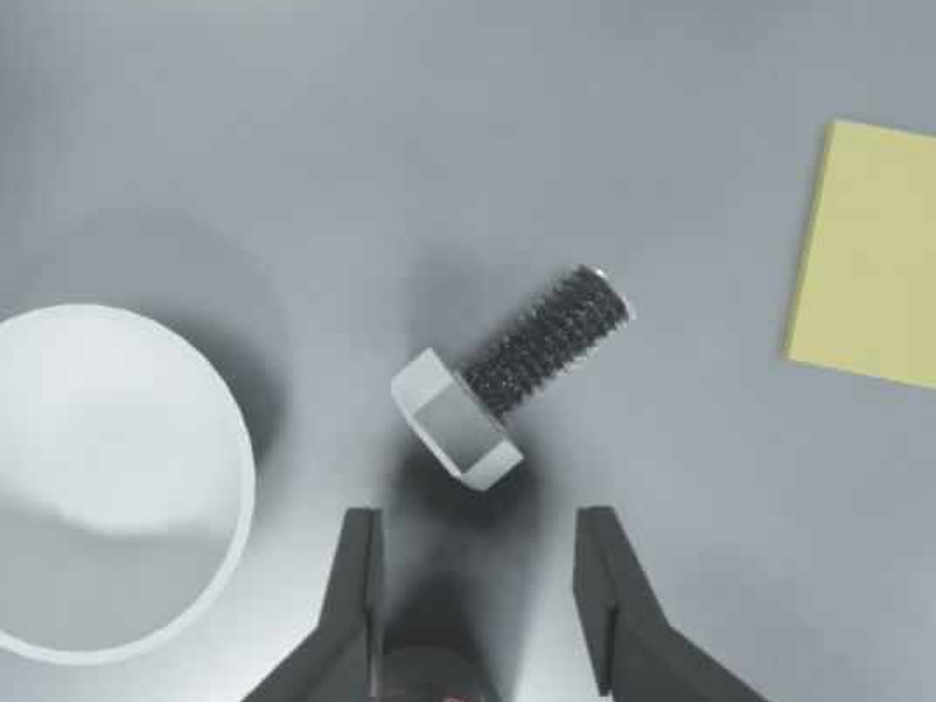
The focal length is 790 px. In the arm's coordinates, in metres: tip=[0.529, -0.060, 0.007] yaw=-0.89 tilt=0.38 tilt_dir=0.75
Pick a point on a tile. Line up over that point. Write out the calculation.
Tile: pixel (884, 259)
Where the gripper would land: (469, 483)
Error right in the picture ~ 0.108 m
Error up in the picture ~ 0.058 m
Picture right, in the arm's axes = (cos(yaw), sin(yaw)) = (cos(-0.89), sin(-0.89)) = (0.629, -0.777)
Picture up, in the arm's axes = (-sin(yaw), cos(yaw)) = (0.777, 0.629)
Move = error right * picture right + error up * picture up = 0.108 * (0.629, -0.777) + 0.058 * (0.777, 0.629) = (0.113, -0.047) m
Goal = tip + move = (0.529, -0.060) + (0.113, -0.047) = (0.642, -0.107) m
Distance to move = sqrt(0.113**2 + (-0.047)**2) = 0.122 m
Lined up before the move (within 0.02 m)? 0.122 >= 0.02, so no
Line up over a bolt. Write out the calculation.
Bolt: pixel (507, 376)
Where the gripper would land: (469, 483)
Error right in the picture ~ 0.009 m
Error up in the picture ~ 0.030 m
Picture right, in the arm's axes = (cos(yaw), sin(yaw)) = (cos(-0.89), sin(-0.89)) = (0.629, -0.777)
Picture up, in the arm's axes = (-sin(yaw), cos(yaw)) = (0.777, 0.629)
Move = error right * picture right + error up * picture up = 0.009 * (0.629, -0.777) + 0.030 * (0.777, 0.629) = (0.029, 0.012) m
Goal = tip + move = (0.529, -0.060) + (0.029, 0.012) = (0.558, -0.048) m
Distance to move = sqrt(0.029**2 + 0.012**2) = 0.031 m
Lined up before the move (within 0.02 m)? 0.031 >= 0.02, so no
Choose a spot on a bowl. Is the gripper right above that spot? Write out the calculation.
Bowl: pixel (79, 484)
Where the gripper would land: (469, 483)
Error right in the picture ~ -0.105 m
Error up in the picture ~ 0.000 m
Picture right, in the arm's axes = (cos(yaw), sin(yaw)) = (cos(-0.89), sin(-0.89)) = (0.629, -0.777)
Picture up, in the arm's axes = (-sin(yaw), cos(yaw)) = (0.777, 0.629)
Move = error right * picture right + error up * picture up = -0.105 * (0.629, -0.777) + 0.000 * (0.777, 0.629) = (-0.066, 0.082) m
Goal = tip + move = (0.529, -0.060) + (-0.066, 0.082) = (0.463, 0.022) m
Distance to move = sqrt((-0.066)**2 + 0.082**2) = 0.105 m
Lined up (within 0.02 m)? 0.105 >= 0.02, so no
